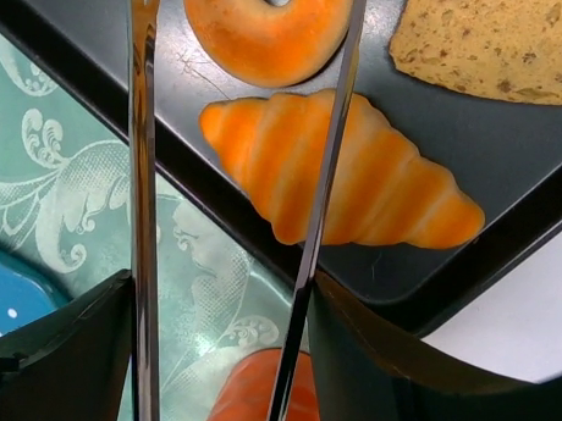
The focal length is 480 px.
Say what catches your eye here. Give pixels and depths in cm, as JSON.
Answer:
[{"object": "brown seeded bun", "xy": [523, 12], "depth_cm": 21.6}, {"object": "black tray", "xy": [71, 37], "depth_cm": 26.6}, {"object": "ridged croissant", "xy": [340, 177], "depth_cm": 22.7}]

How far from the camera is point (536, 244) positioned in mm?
245

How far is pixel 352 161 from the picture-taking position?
226 mm

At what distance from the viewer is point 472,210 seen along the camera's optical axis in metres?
0.243

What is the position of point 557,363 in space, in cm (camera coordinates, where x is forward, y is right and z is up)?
(28.4, 15.9, -8.8)

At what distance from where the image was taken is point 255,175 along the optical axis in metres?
0.242

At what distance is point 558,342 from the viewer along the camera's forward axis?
11.02 inches

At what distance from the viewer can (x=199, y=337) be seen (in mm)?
309

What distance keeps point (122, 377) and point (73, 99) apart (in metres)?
0.195

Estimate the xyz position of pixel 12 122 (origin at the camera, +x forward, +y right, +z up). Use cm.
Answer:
(28.6, -16.7, 5.5)

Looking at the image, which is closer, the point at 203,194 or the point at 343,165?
the point at 343,165

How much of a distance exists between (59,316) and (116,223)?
20.3 centimetres

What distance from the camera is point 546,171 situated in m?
0.255

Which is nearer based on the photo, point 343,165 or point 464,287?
point 343,165

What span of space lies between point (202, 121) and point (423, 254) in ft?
0.471

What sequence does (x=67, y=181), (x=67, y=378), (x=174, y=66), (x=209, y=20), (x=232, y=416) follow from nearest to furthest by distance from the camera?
1. (x=67, y=378)
2. (x=209, y=20)
3. (x=232, y=416)
4. (x=174, y=66)
5. (x=67, y=181)

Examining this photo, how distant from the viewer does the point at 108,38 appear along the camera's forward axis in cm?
26.4

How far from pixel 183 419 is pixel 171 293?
0.329 ft
